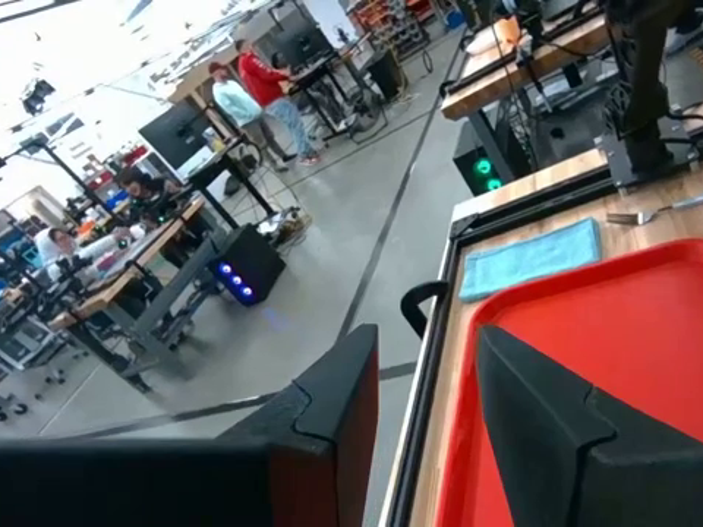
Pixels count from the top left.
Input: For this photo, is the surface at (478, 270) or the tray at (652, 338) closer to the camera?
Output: tray at (652, 338)
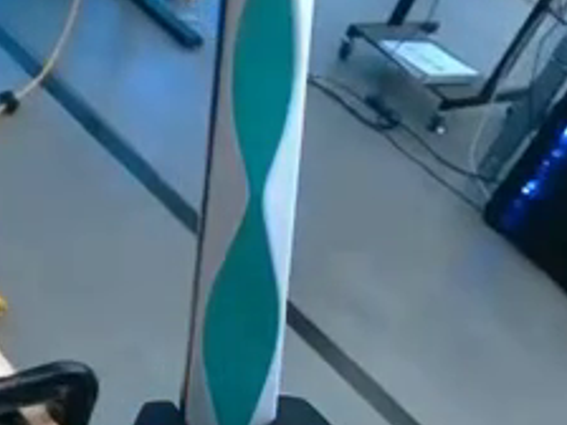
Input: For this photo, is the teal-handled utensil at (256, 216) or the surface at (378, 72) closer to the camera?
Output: teal-handled utensil at (256, 216)
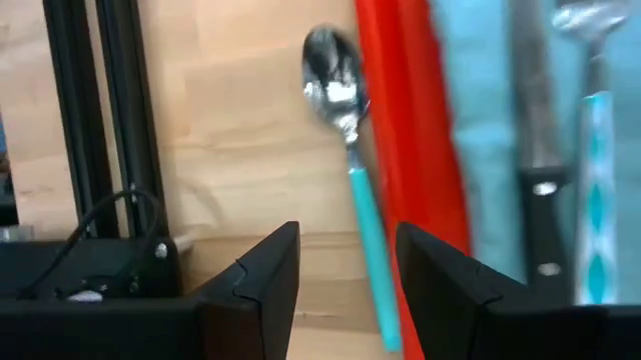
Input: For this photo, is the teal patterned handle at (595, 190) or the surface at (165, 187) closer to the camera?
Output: teal patterned handle at (595, 190)
